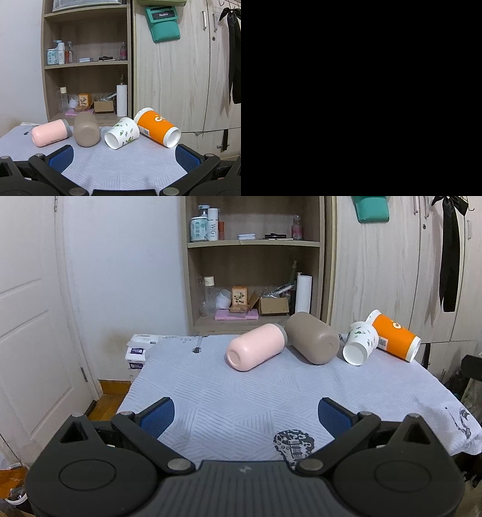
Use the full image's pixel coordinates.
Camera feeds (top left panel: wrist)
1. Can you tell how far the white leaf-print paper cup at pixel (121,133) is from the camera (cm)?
about 40.6 cm
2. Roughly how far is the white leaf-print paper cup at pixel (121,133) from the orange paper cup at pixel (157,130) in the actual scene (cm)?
about 10.1 cm
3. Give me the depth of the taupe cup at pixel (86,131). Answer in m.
about 0.404 m
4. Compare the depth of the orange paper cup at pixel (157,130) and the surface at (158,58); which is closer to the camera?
the orange paper cup at pixel (157,130)
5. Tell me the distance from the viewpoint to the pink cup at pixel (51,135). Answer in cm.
about 41.7 cm
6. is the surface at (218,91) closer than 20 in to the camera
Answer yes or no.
no
